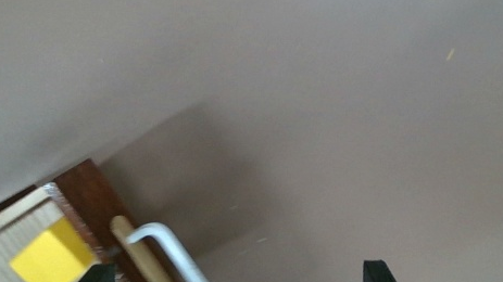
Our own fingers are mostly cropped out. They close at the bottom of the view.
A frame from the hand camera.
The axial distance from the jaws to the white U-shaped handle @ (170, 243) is 21.3 cm.
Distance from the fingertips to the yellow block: 27.0 cm.
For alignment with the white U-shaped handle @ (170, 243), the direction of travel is left.
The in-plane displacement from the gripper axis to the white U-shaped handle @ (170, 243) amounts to 7.7 cm to the left and 8.0 cm down.
